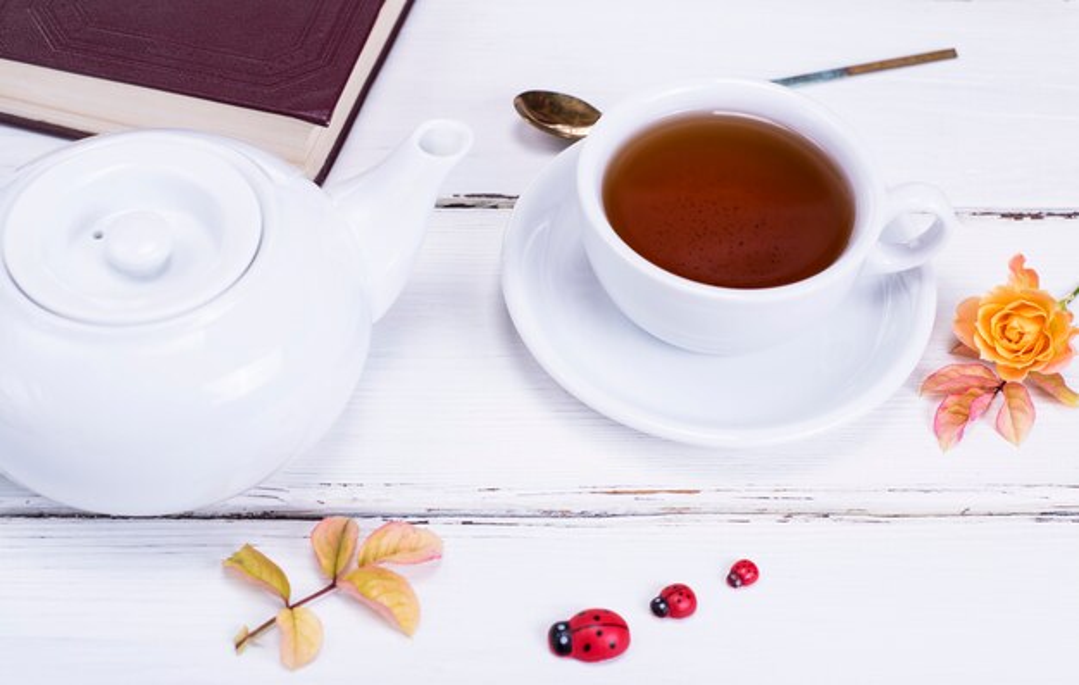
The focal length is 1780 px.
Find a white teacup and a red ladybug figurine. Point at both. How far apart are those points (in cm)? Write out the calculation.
White teacup: pixel (747, 307), depth: about 53.3 cm
Red ladybug figurine: pixel (590, 635), depth: about 52.1 cm
Offset across the image: about 10.7 cm
Depth offset = 53.3 - 52.1 = 1.2 cm
Distance = sqrt(offset across the image^2 + depth offset^2) = sqrt(10.7^2 + 1.2^2) = 10.8 cm
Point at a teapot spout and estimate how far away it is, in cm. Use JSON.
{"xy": [399, 204], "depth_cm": 54.5}
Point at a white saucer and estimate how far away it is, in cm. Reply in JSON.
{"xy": [692, 378], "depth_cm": 57.1}
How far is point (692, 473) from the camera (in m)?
0.57
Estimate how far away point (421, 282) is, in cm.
61.3
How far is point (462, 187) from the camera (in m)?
0.64
